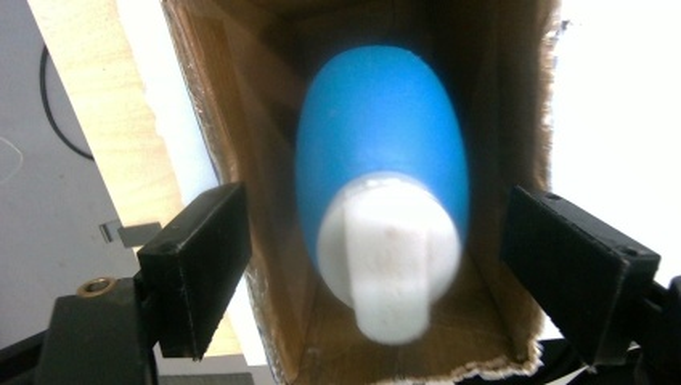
The camera sees the white cap located at (381, 201) at a depth of 2.8in.
The camera sees the surface at (31, 191) at a depth of 42.8in.
The camera sees the surface at (69, 87) at a depth of 11.6in.
The camera sees the surface at (175, 324) at a depth of 2.7in.
The camera sees the surface at (199, 174) at a depth of 11.7in.
The camera sees the surface at (230, 177) at a depth of 3.8in.
The camera depth at the surface at (358, 98) is 3.8in.
